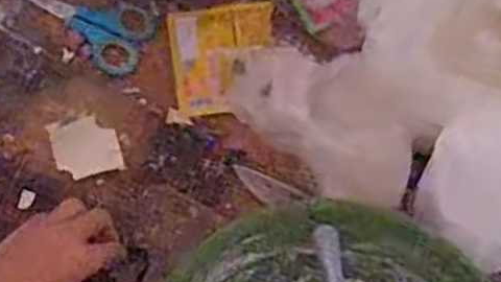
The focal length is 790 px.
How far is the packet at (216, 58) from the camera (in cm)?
61.2
